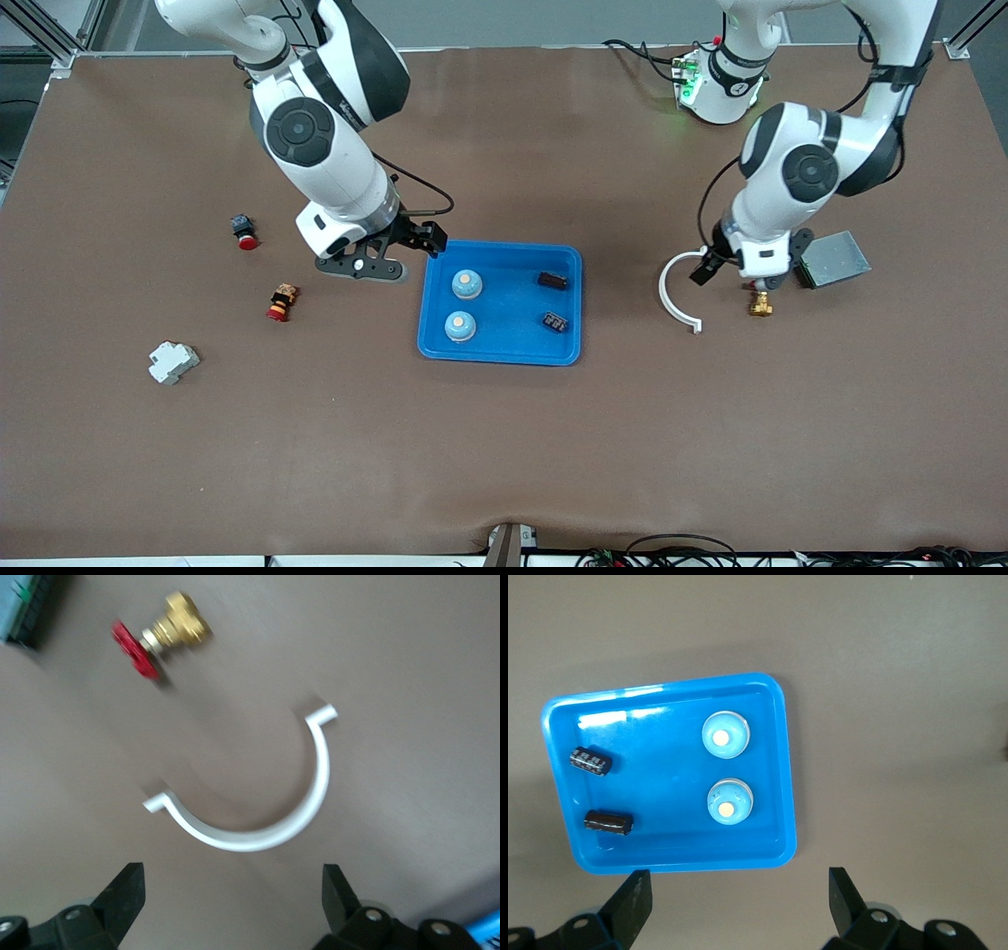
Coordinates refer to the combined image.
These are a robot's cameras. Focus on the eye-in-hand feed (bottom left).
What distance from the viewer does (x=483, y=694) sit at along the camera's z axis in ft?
0.88

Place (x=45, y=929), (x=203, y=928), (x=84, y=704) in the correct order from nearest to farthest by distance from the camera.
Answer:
1. (x=45, y=929)
2. (x=84, y=704)
3. (x=203, y=928)

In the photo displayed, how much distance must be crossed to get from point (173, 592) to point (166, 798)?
0.19m

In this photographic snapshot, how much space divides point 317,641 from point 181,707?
0.14 metres

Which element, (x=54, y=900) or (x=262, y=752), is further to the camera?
(x=54, y=900)

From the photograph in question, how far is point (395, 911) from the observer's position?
0.32 metres

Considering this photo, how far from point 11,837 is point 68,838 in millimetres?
69

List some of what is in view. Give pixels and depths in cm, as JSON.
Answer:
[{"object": "white curved clip", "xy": [258, 837], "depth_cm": 29.8}, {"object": "red-handled brass valve", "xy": [168, 632], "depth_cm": 25.6}]

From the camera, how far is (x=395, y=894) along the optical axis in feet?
1.03

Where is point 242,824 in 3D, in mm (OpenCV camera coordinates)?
(-10, 61, 312)

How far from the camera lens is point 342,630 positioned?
0.876ft

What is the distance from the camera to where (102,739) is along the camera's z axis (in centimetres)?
30.8

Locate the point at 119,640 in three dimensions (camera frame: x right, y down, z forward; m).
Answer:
(-0.110, -0.103, 0.247)

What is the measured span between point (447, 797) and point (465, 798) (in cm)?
1.6

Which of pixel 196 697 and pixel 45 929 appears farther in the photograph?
pixel 196 697

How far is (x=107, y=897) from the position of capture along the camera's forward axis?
0.12 metres

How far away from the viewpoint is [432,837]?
29.7cm

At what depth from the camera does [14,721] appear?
1.026 ft
